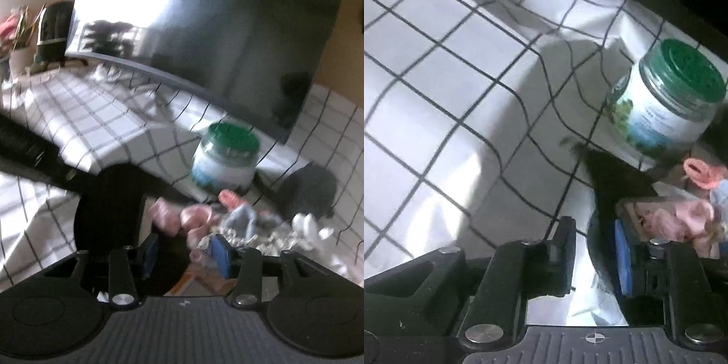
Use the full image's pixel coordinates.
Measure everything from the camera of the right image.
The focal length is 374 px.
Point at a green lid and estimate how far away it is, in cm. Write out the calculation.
Pixel: (686, 67)
Opposite edges: (659, 45), (716, 103)
Span in the image = √((716 - 659)² + (103 - 45)²) = 81 px
Physical span ≈ 6.0 cm
Distance from the camera = focal length × physical span / span in the image = 374 × 6.0 / 81 = 27.7 cm
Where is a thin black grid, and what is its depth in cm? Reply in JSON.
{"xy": [373, 58], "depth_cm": 19.5}
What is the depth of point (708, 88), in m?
0.267
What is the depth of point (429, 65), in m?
0.211
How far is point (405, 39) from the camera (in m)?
0.212
